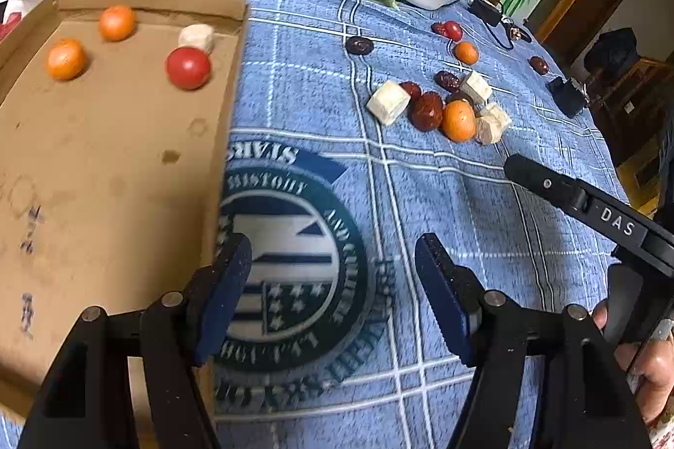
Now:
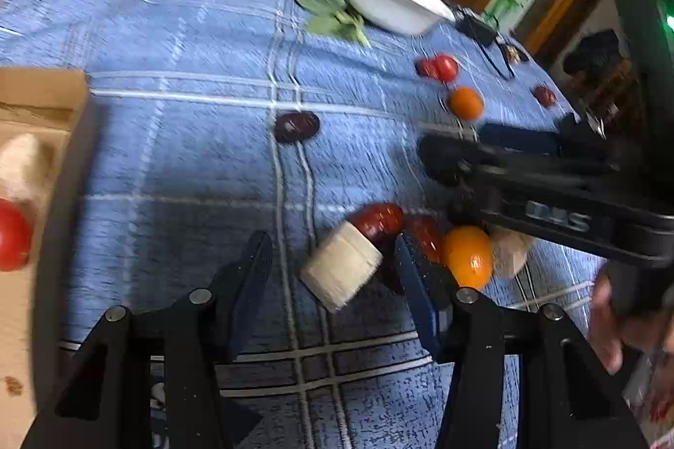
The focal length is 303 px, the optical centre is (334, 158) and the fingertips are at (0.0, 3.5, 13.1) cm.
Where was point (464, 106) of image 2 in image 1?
[463, 53]
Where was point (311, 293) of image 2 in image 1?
[372, 114]
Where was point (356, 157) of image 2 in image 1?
[393, 66]
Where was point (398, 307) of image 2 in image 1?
[419, 136]
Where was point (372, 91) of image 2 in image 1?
[401, 36]
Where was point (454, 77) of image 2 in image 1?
[459, 36]
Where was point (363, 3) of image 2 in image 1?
out of view
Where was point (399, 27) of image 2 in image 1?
[421, 3]
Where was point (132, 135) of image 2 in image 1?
[263, 39]
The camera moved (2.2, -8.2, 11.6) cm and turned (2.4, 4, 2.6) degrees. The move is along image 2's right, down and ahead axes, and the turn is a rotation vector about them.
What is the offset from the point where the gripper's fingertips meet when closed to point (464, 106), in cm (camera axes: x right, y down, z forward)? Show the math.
Match in image 1: (463, 53)
Lens distortion: too large to triangulate
Depth ≈ 24.9 cm
Right of the camera ≈ 11.6 cm
Down from the camera ≈ -4.6 cm
Offset = (right, down, depth) - fingertips = (11.6, -4.6, 24.9) - (0.0, 3.5, 13.1) = (11.6, -8.1, 11.8) cm
Would closing now pinch that exact spot? no
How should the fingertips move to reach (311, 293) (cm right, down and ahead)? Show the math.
Match in image 1: (372, 114)
Lens distortion: small
With the camera's turn undone = (372, 114) rotated by (-2.4, -4, -2.6) degrees = (349, 126)
Shift in y = 126 - 293 = -167 px
Pixels from centre = 126 - 158 = -32 px
Depth = (focal length * move down - pixels from centre * move ahead) / shift = (303 * (-8.2) - (-32) * 11.6) / (-167) = (-2484.6 - (-371.2)) / (-167) = -2113.4 / (-167) = 12.7 cm
Right of the camera ≈ -1.0 cm
Down from the camera ≈ 6.1 cm
Offset = (right, down, depth) - fingertips = (-1.0, 6.1, 12.7) - (0.0, 3.5, 13.1) = (-1.0, 2.6, -0.4) cm
Would closing now pinch that exact spot? no
